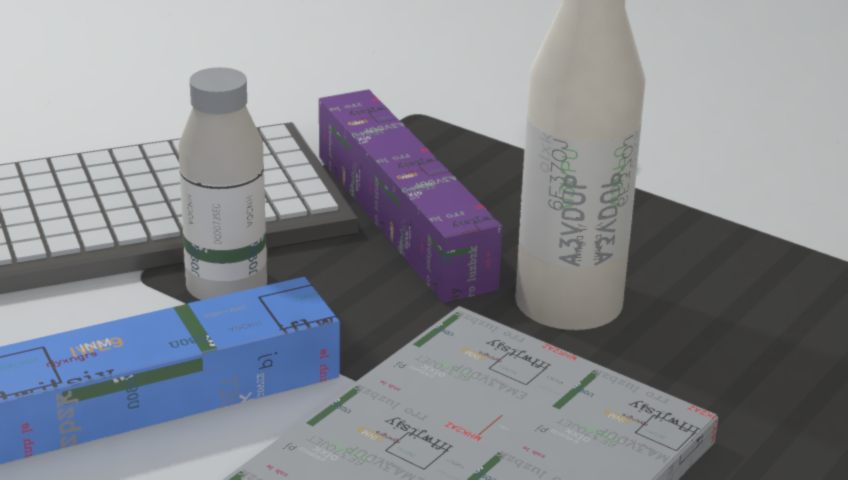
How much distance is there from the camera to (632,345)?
2.951 ft

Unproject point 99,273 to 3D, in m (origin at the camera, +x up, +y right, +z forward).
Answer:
(-0.019, -0.182, 0.941)

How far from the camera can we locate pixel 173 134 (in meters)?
1.100

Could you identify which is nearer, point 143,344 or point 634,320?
point 143,344

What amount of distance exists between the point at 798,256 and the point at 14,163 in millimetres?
477

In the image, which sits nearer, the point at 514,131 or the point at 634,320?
the point at 634,320

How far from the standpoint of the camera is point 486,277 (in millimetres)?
934

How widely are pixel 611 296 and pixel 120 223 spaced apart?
11.20 inches

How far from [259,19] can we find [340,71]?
0.361 ft

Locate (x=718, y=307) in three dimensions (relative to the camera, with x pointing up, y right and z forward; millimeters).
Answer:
(-38, 164, 934)

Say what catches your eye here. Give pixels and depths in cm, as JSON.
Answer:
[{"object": "bottle", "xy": [222, 188], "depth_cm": 88.7}]

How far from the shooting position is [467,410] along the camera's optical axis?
2.684ft

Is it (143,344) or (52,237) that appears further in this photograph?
(52,237)

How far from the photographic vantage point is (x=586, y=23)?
32.81 inches

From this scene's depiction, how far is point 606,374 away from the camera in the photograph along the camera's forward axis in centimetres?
84.7

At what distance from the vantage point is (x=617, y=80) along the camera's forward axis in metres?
0.841

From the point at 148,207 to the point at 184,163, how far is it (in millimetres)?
99

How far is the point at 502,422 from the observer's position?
0.811m
